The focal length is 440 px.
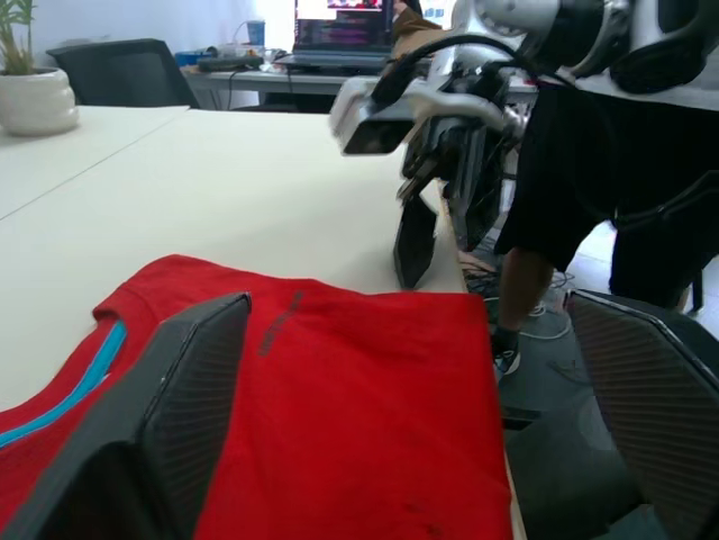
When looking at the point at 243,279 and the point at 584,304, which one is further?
the point at 243,279

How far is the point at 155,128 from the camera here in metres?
0.676

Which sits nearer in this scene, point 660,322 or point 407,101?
point 660,322

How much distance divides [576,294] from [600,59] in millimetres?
286

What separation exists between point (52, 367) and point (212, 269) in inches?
4.27

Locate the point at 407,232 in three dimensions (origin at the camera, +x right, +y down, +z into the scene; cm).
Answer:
(3.4, -2.6, 30.6)

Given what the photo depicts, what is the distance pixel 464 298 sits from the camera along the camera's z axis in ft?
0.867

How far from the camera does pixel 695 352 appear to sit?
0.065 meters

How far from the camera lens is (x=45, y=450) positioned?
0.569 feet

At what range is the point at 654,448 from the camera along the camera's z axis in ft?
0.230

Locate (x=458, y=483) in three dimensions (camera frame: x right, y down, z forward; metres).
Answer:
(0.038, 0.081, 0.167)

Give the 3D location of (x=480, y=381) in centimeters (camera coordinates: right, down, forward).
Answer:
(5.8, 5.3, 21.0)

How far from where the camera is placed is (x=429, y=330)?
239 mm

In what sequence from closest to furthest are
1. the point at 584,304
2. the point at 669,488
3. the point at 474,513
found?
the point at 669,488
the point at 584,304
the point at 474,513

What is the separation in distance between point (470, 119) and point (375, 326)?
5.56 inches

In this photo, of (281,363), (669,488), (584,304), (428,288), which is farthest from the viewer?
(428,288)

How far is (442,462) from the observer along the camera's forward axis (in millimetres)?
174

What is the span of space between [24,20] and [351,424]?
0.707 m

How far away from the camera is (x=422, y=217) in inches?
12.46

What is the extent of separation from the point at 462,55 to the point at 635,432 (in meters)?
0.265

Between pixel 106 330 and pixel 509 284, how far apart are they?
0.847m

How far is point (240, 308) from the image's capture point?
0.309ft

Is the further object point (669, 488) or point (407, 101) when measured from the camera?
point (407, 101)
